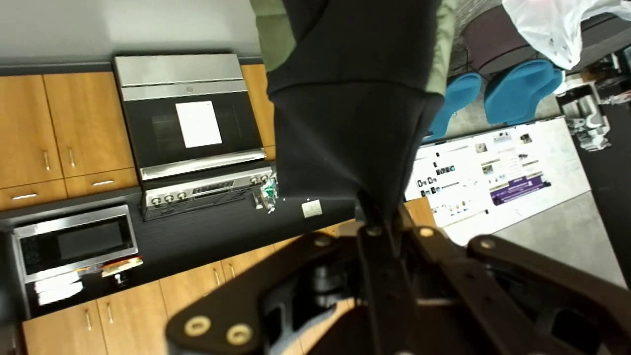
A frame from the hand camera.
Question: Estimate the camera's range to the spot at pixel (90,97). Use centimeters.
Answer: 212.2cm

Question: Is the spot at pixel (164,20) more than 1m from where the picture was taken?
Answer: Yes

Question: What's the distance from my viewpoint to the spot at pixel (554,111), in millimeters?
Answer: 5944mm

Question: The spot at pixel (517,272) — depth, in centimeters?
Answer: 10.8cm

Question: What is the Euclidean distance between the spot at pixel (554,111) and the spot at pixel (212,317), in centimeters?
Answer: 715.3cm

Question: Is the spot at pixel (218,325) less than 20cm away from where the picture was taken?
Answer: Yes

